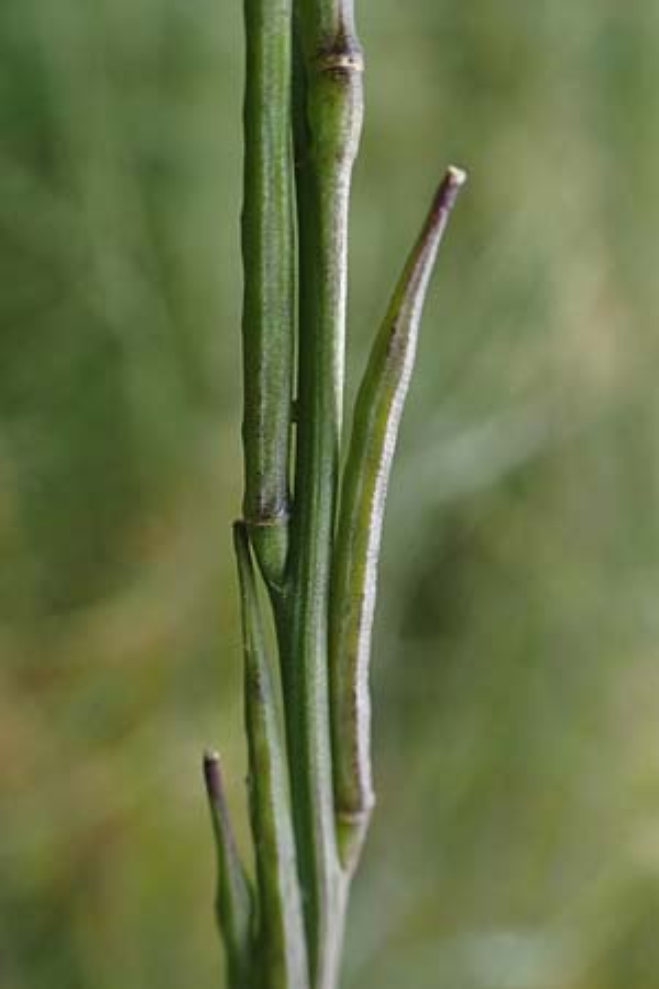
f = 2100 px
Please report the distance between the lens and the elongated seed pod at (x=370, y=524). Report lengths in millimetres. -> roughly 79 mm
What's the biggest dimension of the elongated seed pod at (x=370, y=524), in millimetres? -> roughly 26 mm
